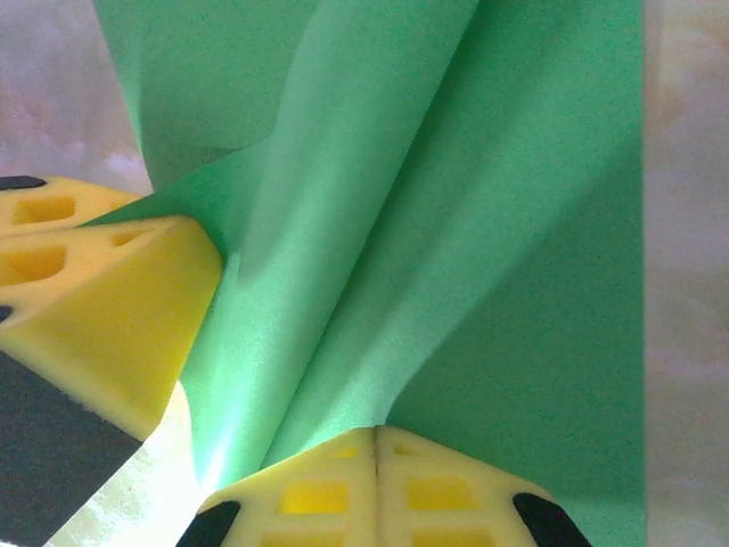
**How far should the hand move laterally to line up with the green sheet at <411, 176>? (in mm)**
5 mm right

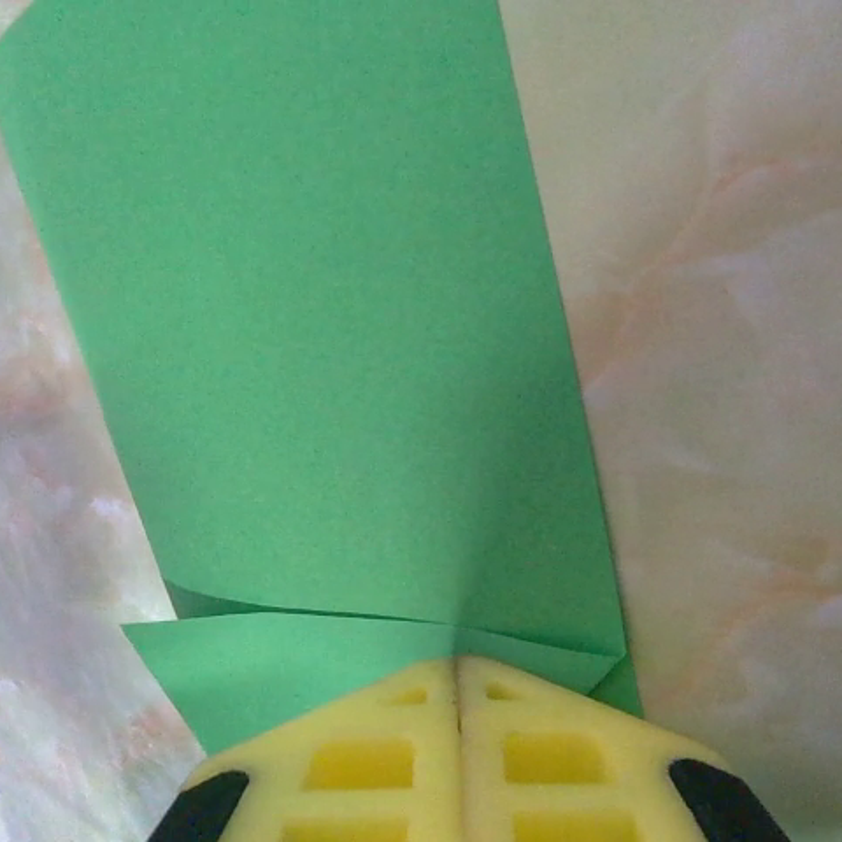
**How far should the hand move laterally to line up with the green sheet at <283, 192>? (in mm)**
22 mm left

